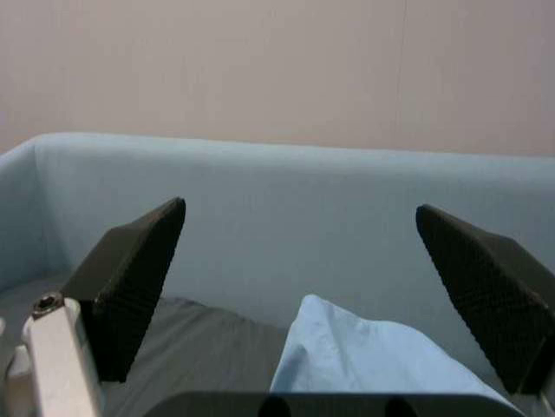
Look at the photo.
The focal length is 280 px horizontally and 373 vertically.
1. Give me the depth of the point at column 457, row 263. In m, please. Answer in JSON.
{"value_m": 0.099}
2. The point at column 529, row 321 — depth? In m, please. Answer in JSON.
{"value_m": 0.072}
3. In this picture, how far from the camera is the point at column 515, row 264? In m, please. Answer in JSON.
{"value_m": 0.081}
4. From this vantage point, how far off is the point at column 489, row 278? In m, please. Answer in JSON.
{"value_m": 0.085}
